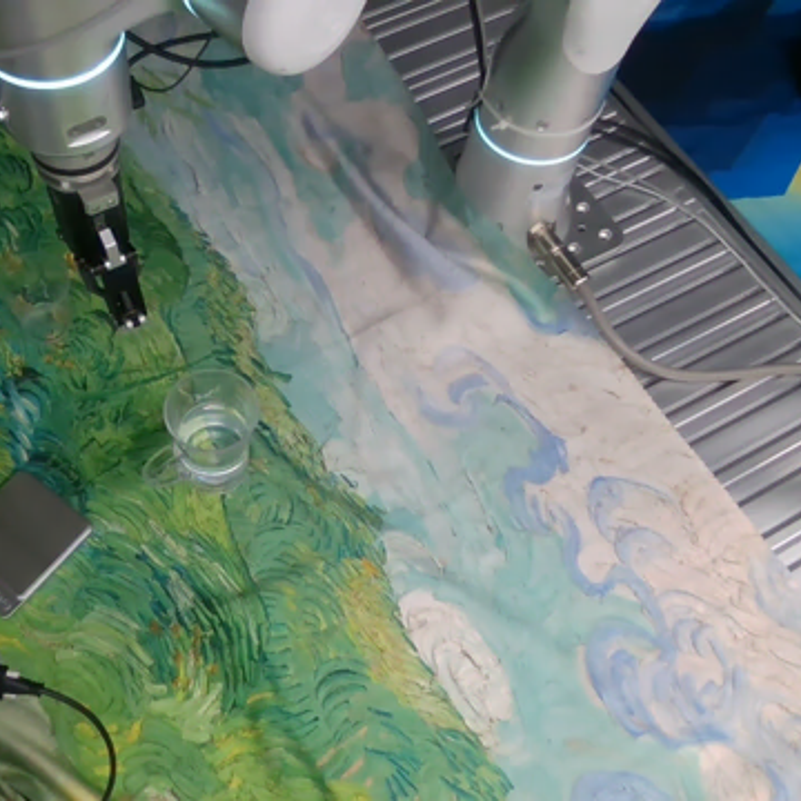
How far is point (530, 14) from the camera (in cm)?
95.2
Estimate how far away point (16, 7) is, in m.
0.621
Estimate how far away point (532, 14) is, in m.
0.948
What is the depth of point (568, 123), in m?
1.031
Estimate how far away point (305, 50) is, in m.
0.643
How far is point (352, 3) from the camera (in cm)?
64.3
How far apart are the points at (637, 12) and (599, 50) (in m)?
0.044
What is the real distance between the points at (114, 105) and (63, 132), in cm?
4.1
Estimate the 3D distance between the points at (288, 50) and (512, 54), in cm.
44.2
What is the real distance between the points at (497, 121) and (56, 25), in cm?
56.4
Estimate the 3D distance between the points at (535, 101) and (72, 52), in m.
0.527
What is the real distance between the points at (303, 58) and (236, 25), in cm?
4.8
